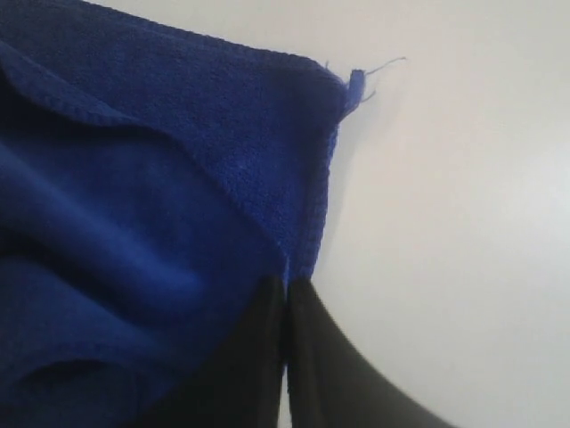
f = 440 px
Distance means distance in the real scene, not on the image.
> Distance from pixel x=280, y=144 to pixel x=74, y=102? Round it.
9 cm.
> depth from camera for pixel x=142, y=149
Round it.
18 cm.
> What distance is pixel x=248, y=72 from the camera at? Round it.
19 cm.
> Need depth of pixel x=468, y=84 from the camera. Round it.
19 cm.
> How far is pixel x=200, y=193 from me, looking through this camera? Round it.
18 cm.
